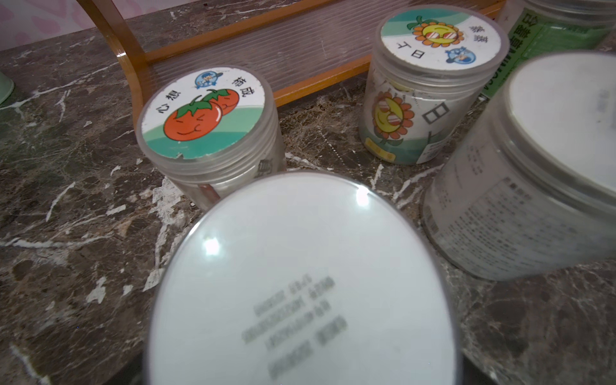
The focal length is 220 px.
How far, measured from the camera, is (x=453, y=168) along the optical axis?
0.133 metres

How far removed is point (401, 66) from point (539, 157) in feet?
0.288

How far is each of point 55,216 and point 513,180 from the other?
1.145 feet

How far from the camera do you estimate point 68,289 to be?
171mm

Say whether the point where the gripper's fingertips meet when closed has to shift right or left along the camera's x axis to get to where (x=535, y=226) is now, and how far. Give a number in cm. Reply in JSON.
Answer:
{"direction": "right", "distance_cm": 10.6}

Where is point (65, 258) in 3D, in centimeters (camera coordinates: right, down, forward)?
(-20.3, 5.3, 18.5)

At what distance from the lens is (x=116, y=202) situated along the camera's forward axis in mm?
208

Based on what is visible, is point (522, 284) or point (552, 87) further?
point (522, 284)

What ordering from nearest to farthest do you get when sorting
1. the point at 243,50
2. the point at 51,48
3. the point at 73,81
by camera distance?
the point at 243,50 < the point at 73,81 < the point at 51,48

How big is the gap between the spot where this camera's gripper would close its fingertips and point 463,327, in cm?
11.7

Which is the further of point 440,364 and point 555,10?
point 555,10

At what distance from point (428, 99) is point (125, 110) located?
1.119 feet

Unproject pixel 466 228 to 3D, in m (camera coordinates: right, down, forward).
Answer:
(0.101, 0.021, 0.131)

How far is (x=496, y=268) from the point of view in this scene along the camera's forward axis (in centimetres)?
13.3

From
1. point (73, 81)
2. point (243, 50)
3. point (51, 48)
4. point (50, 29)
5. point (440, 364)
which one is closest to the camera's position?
point (440, 364)

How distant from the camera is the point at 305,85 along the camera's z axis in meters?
0.231

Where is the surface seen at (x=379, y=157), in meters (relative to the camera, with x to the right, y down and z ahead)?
(0.073, -0.031, 0.202)

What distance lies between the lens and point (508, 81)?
101mm

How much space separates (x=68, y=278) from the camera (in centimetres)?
17.6

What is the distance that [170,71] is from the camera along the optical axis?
11.12 inches

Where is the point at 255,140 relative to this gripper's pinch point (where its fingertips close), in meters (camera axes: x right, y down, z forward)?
(-0.025, -0.077, 0.023)

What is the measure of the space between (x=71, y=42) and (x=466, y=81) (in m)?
0.608

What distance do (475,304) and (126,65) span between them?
36.6 centimetres

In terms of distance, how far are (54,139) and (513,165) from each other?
0.431 m

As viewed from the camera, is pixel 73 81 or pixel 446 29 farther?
pixel 73 81

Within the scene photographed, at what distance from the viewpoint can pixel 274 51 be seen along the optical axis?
11.72 inches

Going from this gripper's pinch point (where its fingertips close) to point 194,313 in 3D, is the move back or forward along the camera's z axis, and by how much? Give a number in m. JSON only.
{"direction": "back", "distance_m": 0.038}
